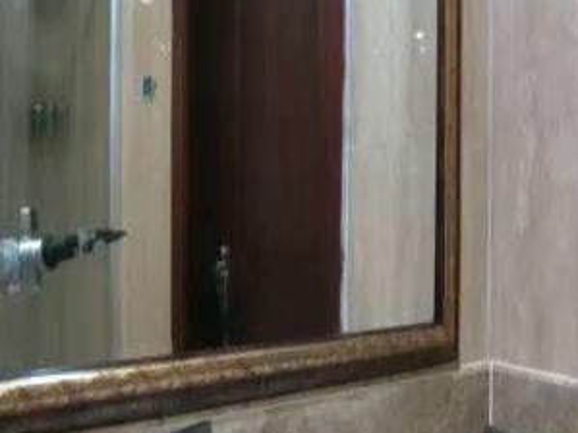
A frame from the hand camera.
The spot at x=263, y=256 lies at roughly 1646 mm from the camera.
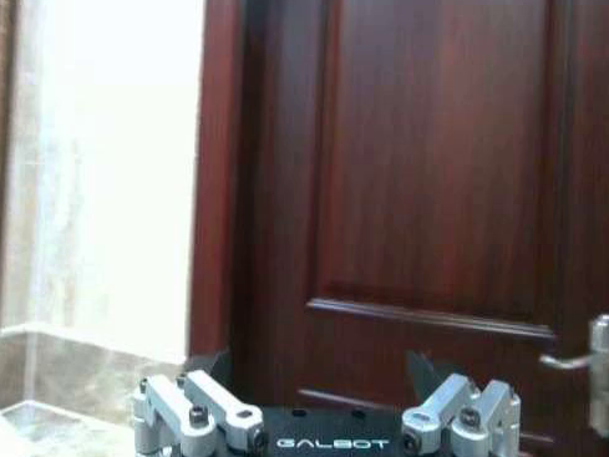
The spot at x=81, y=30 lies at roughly 842 mm from the camera.
